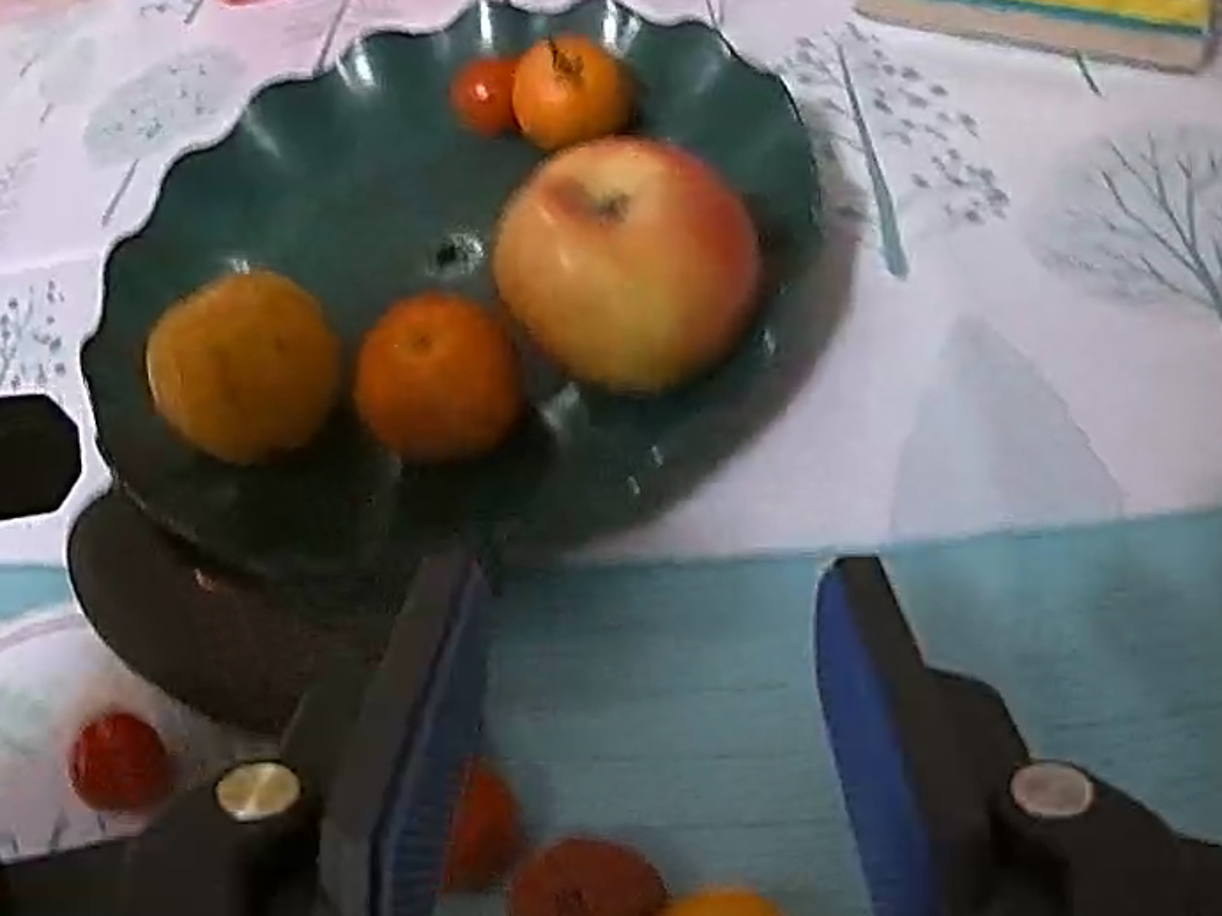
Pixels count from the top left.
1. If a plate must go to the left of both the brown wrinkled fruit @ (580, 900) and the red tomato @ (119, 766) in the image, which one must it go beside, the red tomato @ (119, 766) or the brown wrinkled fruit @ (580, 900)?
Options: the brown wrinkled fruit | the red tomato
the red tomato
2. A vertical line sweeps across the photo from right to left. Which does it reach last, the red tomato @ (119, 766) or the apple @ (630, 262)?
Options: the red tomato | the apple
the red tomato
